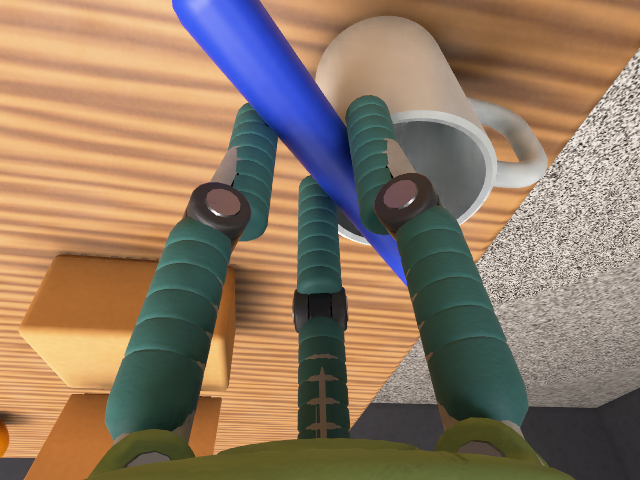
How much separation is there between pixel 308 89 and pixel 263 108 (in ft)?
0.043

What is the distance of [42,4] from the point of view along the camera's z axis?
17.7cm

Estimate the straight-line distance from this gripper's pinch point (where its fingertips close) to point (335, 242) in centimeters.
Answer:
2.6

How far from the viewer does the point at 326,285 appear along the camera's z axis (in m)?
0.117

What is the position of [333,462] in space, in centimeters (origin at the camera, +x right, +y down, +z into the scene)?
(0.1, 2.0, 3.6)

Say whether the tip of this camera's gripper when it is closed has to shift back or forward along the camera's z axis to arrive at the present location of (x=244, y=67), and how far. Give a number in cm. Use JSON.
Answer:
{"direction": "back", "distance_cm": 3.0}

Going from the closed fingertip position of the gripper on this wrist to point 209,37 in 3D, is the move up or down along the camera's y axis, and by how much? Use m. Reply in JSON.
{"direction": "up", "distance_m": 0.023}

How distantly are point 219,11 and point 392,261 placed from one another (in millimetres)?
107

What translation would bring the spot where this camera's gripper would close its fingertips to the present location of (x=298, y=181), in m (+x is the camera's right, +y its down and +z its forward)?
(-0.012, -0.014, 0.134)

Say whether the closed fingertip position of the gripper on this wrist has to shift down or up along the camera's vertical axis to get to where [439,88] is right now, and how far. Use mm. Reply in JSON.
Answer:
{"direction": "up", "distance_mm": 29}

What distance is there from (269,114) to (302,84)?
1.2 cm

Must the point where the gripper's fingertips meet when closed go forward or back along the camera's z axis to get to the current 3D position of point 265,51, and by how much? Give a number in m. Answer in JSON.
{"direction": "back", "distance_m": 0.032}

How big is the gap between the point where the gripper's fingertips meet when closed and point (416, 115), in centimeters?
3.7

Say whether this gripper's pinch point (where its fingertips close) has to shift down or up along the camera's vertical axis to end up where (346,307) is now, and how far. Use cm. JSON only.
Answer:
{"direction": "down", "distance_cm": 4.5}

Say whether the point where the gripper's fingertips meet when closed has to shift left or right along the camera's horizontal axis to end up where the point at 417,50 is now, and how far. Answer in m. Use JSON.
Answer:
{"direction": "right", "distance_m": 0.041}

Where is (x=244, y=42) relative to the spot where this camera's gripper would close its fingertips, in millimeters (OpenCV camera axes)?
(-16, -22, -34)

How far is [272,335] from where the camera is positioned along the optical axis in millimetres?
432

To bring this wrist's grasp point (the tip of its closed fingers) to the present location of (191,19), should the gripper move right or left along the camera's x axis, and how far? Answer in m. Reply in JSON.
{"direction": "left", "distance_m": 0.027}

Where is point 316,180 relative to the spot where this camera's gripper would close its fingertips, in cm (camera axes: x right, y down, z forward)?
(0.1, 0.5, 0.2)

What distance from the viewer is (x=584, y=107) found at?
0.225m
